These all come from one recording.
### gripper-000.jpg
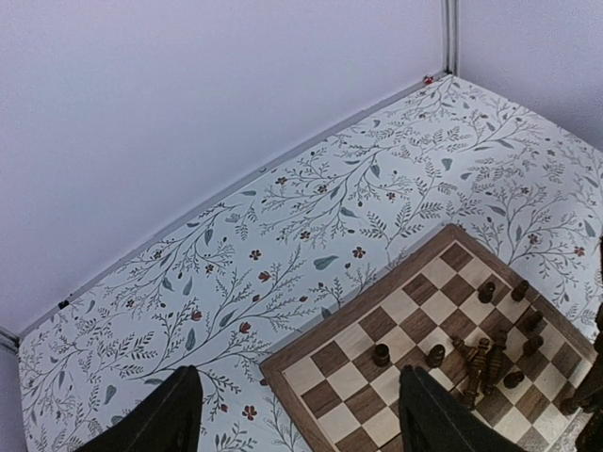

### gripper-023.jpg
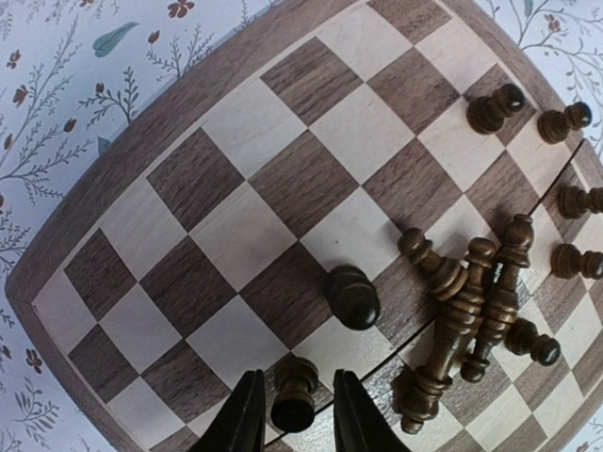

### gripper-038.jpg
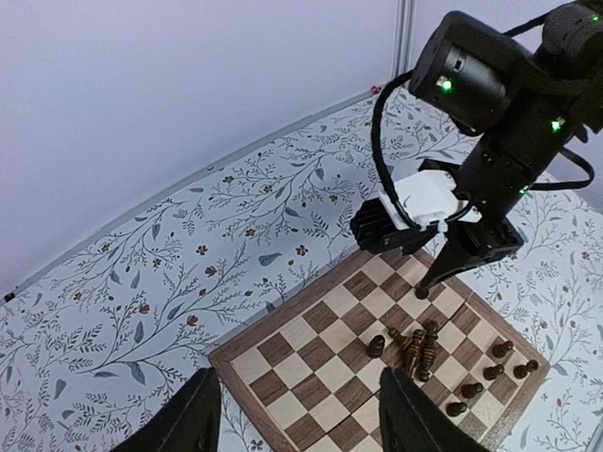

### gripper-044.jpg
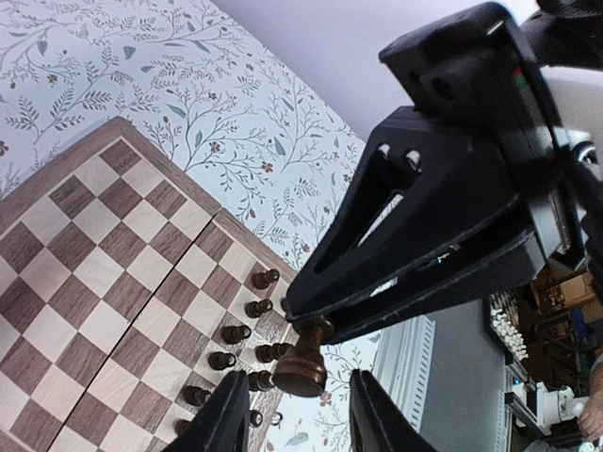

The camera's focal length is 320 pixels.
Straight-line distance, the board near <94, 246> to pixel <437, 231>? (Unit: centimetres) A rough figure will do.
24 cm

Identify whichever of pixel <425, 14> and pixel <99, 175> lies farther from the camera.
pixel <425, 14>

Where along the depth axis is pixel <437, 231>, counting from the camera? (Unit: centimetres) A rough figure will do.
8 cm

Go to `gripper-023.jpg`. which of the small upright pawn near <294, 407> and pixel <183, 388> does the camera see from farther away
pixel <183, 388>

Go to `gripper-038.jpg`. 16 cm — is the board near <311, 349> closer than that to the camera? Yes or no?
no

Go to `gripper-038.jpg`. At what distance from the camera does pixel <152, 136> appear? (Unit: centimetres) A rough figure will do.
48 cm

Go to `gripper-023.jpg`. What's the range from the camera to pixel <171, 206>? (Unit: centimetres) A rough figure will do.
12 cm

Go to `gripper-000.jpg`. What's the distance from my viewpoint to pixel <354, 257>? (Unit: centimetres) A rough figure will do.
40 cm

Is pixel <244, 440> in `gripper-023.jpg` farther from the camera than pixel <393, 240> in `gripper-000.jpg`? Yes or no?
no

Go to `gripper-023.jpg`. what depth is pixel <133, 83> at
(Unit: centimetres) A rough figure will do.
15 cm

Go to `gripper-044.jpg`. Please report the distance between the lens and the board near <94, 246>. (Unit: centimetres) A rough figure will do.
21 cm

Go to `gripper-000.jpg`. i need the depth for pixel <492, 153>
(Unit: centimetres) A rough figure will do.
46 cm

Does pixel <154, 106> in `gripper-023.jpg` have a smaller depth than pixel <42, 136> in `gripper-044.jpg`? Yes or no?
yes

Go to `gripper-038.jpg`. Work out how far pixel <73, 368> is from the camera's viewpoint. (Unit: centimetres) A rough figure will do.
33 cm

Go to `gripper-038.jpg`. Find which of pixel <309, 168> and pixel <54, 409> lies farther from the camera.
pixel <309, 168>

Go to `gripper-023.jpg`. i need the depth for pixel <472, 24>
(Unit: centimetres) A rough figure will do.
12 cm

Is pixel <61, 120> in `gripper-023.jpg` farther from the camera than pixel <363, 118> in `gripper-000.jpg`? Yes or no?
no

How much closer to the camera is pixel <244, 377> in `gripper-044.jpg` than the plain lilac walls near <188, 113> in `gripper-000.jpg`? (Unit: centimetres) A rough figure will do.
37 cm

